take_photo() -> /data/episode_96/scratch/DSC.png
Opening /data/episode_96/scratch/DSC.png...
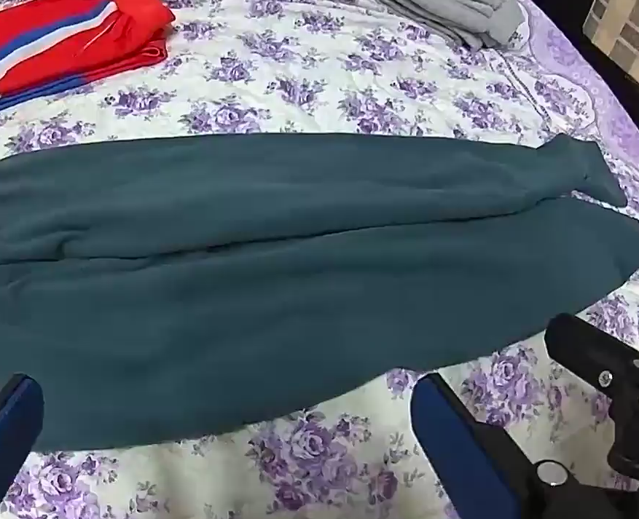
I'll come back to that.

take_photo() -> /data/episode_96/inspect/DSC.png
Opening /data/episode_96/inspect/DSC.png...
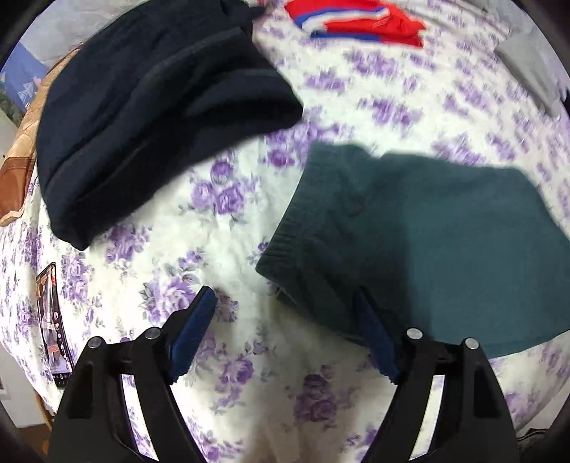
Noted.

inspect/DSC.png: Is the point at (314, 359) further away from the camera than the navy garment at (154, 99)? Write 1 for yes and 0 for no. 1
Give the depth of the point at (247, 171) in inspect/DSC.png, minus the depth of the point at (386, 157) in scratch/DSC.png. -9.9 in
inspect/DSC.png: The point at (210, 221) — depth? approx. 5.5 in
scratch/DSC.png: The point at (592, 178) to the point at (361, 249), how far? approx. 14.0 in
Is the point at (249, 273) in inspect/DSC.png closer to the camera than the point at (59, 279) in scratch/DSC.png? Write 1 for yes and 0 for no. 1
